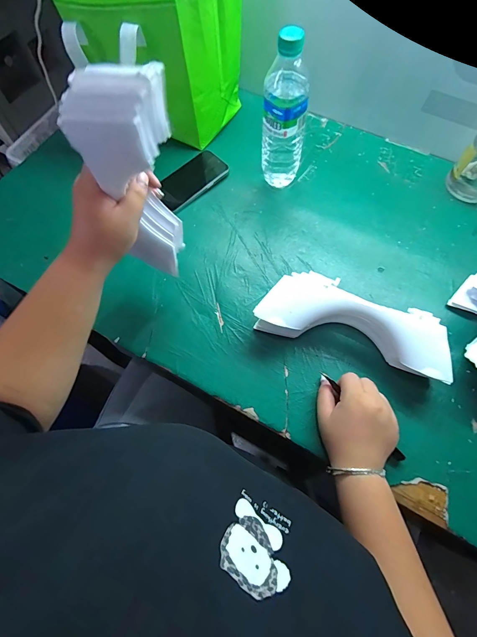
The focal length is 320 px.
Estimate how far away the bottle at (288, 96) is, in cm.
49.8
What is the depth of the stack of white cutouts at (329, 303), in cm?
45.4
